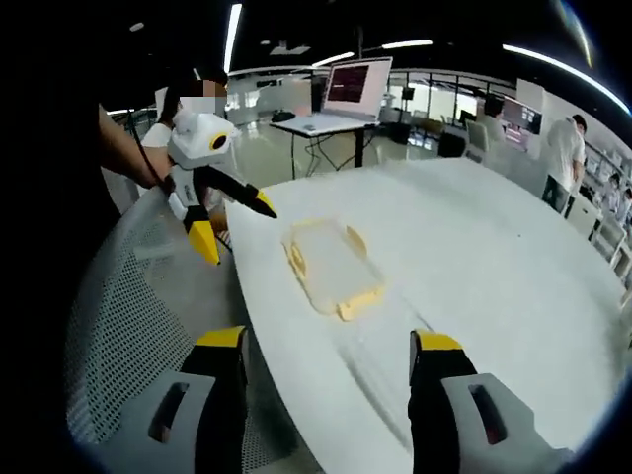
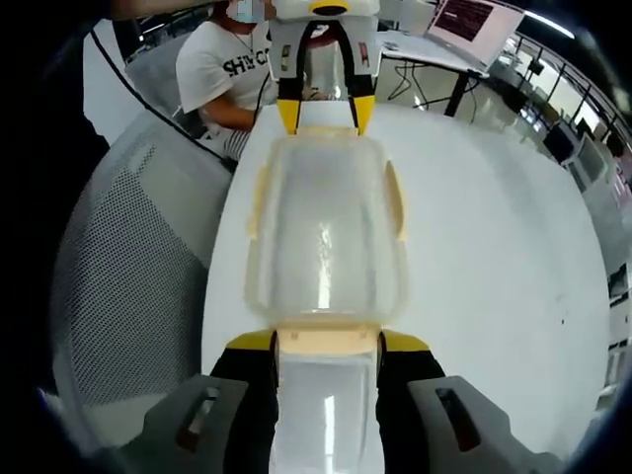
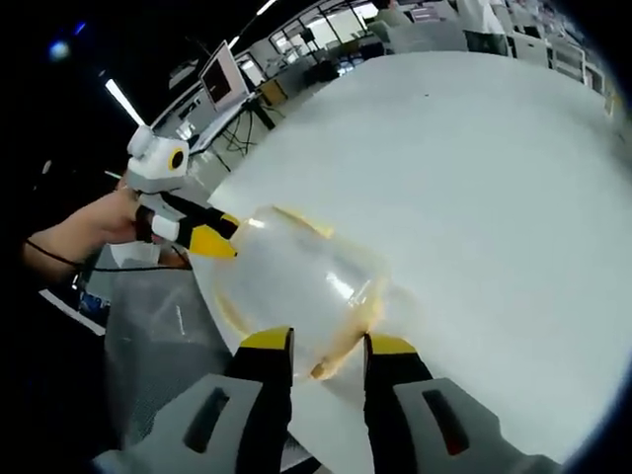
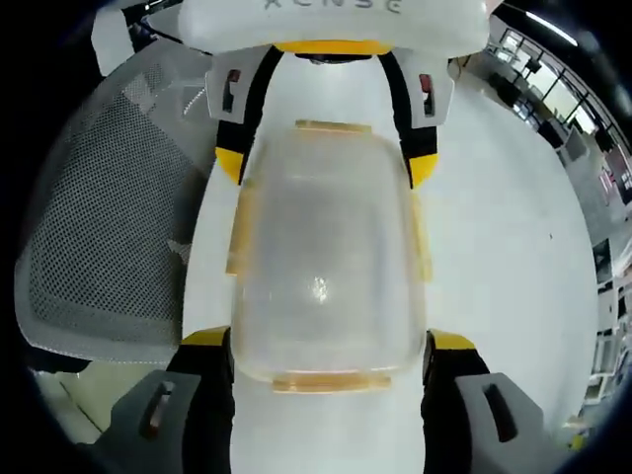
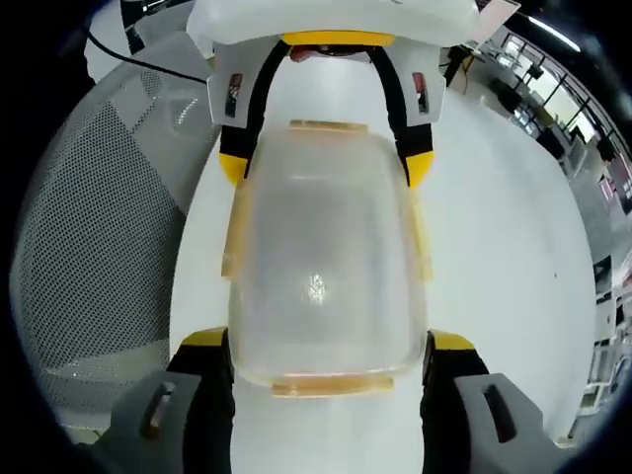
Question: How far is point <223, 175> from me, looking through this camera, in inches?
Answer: 8 in.

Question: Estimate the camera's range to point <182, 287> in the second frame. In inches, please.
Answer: 9 in.

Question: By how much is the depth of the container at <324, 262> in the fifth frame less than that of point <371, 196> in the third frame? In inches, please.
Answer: 3 in.

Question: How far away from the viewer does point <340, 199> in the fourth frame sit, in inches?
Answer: 7 in.

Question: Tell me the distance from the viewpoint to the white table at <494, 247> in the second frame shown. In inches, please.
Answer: 9 in.

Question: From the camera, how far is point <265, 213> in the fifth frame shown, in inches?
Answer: 8 in.

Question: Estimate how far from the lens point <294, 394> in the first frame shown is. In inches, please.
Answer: 7 in.

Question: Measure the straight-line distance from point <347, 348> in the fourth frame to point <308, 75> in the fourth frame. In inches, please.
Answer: 16 in.

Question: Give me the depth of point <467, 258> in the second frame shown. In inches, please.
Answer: 9 in.

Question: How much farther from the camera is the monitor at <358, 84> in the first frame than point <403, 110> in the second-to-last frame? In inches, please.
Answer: 20 in.

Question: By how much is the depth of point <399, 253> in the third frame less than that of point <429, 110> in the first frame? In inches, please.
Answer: 140 in.

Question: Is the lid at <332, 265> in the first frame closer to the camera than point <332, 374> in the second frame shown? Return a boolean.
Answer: False

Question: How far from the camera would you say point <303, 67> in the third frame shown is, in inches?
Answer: 140 in.

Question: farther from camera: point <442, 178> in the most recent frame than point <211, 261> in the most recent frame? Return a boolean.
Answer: True

